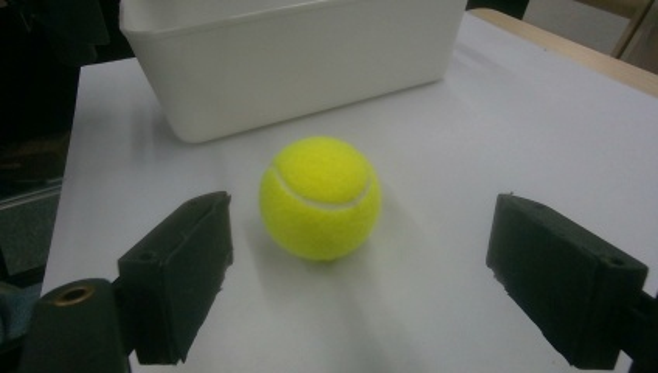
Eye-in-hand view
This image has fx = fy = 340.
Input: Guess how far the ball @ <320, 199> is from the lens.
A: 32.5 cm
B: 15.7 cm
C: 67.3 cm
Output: B
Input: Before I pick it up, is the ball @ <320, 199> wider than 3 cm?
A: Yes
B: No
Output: A
